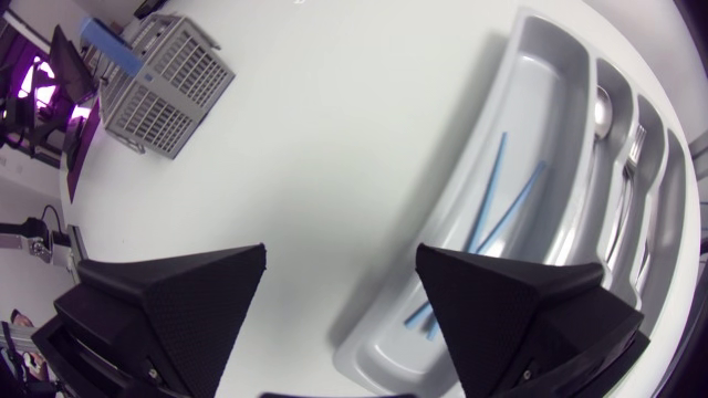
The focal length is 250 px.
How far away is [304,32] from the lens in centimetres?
28.0

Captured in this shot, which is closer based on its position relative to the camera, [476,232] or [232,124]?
[476,232]

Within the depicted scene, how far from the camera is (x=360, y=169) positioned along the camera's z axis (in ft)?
0.690

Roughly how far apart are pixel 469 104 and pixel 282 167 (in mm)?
183

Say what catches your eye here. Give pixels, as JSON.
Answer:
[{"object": "fork", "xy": [634, 155]}, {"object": "spoon", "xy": [599, 111]}]

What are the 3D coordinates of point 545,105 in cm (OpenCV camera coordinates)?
(19.8, -7.9, 17.9)

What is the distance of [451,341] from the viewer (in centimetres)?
7.0

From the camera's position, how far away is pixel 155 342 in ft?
0.110

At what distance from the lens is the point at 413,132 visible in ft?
0.680

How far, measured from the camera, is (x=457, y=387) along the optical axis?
114 millimetres

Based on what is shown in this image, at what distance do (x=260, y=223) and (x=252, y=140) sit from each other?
0.291 feet

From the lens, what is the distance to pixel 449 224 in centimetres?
17.5

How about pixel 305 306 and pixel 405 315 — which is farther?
pixel 305 306

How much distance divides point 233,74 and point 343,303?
11.62 inches

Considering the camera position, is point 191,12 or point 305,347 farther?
point 191,12

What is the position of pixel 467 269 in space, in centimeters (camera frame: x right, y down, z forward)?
(3.7, 2.5, 6.6)

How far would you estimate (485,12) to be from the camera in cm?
22.4

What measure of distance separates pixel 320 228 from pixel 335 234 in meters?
0.015
